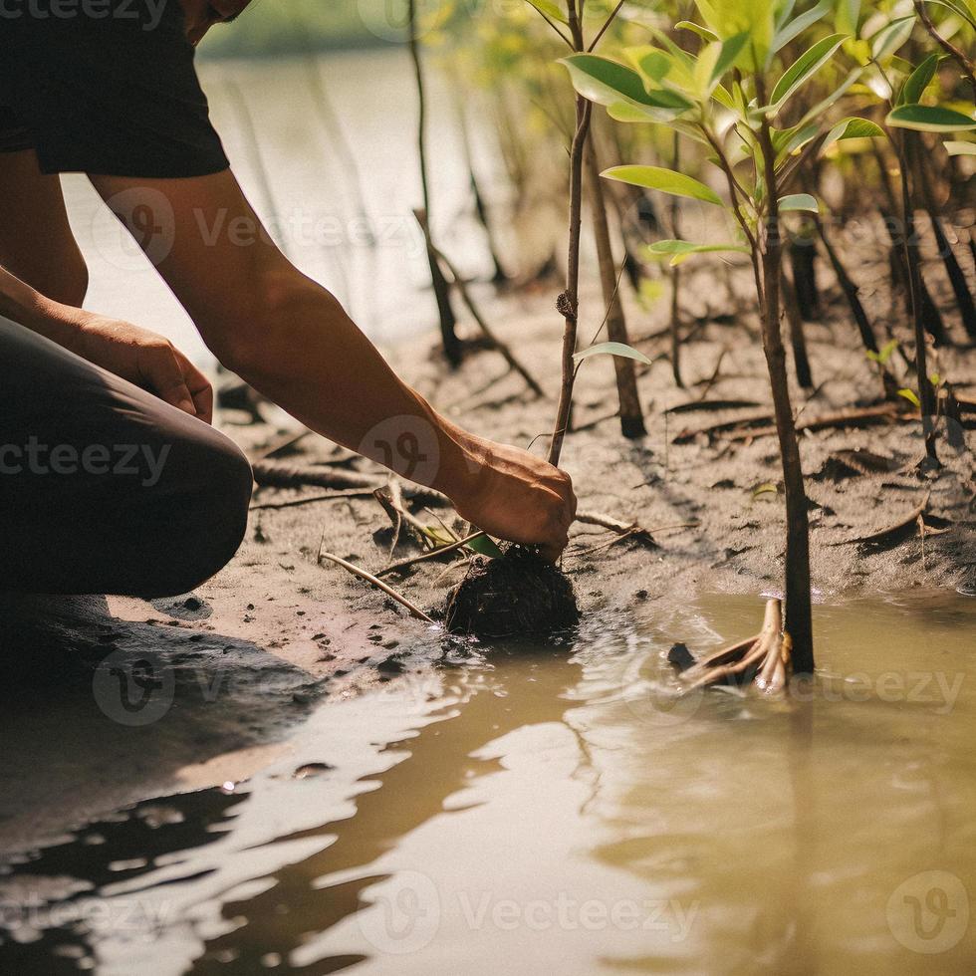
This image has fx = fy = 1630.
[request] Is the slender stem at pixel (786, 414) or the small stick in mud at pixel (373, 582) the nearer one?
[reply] slender stem
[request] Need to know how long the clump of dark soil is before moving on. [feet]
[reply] 0.3
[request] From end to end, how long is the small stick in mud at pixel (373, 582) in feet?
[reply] 0.4
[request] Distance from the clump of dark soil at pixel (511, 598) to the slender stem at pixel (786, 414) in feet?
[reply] 1.0
